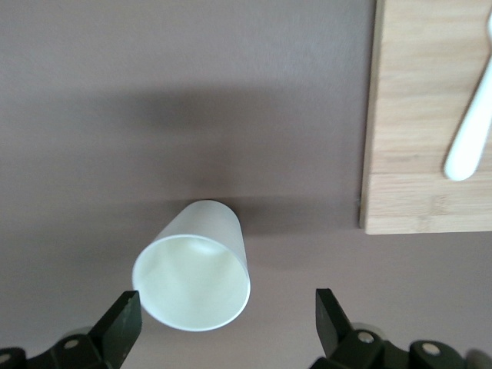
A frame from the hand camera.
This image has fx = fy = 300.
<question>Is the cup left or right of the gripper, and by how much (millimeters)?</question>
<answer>33 mm left</answer>
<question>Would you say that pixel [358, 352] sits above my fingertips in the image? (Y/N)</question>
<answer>N</answer>
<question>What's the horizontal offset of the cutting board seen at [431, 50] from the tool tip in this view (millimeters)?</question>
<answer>139 mm right</answer>
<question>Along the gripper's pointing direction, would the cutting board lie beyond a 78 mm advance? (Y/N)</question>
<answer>N</answer>
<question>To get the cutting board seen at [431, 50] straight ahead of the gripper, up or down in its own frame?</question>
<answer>up</answer>
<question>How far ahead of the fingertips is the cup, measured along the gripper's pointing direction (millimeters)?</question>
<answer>65 mm</answer>
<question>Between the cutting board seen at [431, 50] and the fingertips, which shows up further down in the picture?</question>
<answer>the fingertips</answer>
